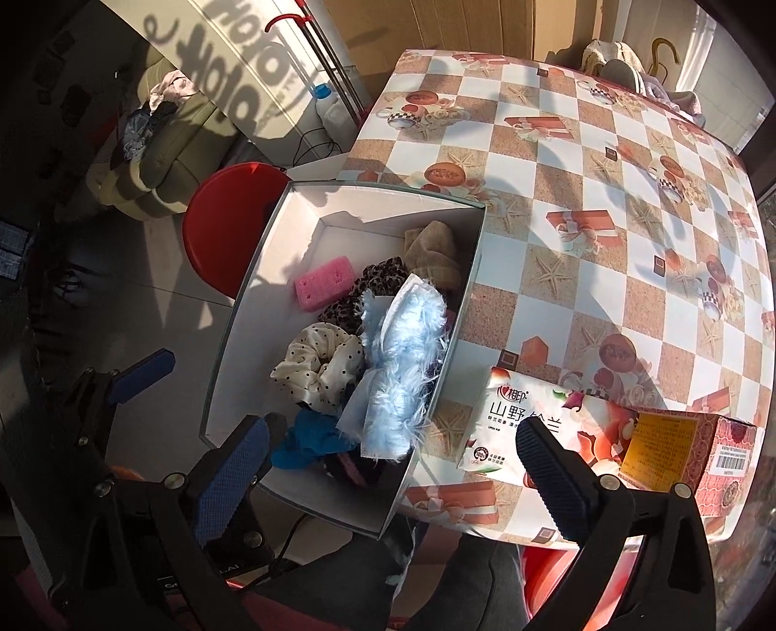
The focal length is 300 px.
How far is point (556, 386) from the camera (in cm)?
22.2
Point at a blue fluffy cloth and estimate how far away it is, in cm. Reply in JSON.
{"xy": [405, 342], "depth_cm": 21.2}
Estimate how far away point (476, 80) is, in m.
0.356
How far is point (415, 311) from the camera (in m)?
0.215
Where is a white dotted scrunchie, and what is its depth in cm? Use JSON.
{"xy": [332, 360], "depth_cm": 23.6}
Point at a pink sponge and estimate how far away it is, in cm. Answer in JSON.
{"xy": [330, 281], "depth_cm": 32.8}
